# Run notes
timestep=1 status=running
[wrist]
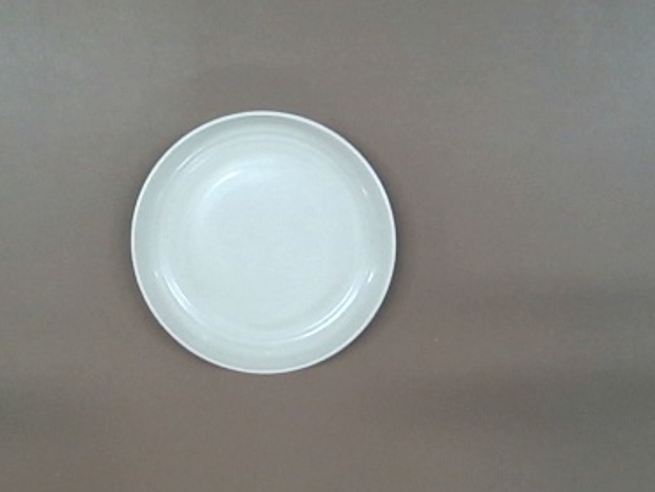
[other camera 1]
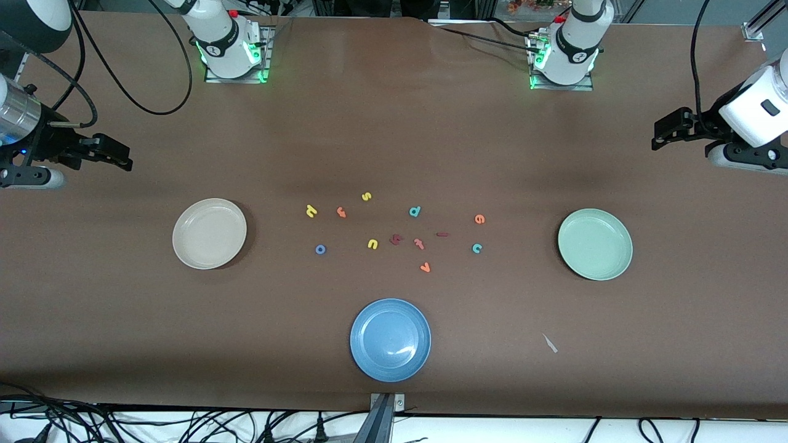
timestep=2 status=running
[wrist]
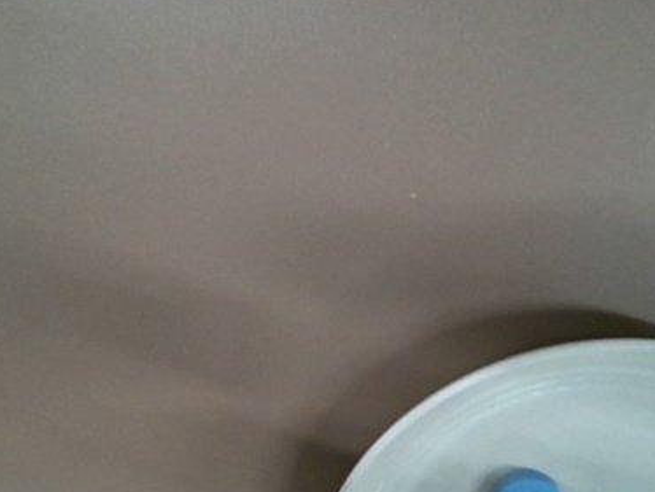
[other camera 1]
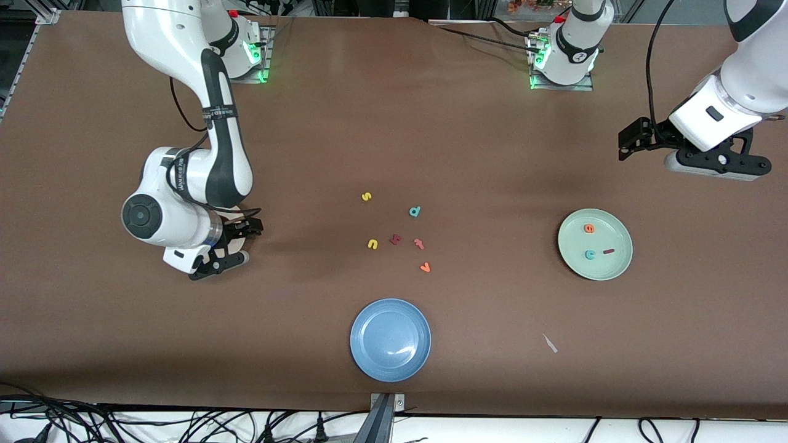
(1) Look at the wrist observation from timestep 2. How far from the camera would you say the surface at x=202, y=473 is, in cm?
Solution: 25.7 centimetres
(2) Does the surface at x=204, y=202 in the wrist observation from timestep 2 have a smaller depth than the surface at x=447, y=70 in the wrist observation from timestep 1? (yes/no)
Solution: yes
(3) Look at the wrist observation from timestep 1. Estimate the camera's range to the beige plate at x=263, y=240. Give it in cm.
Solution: 52.8 centimetres
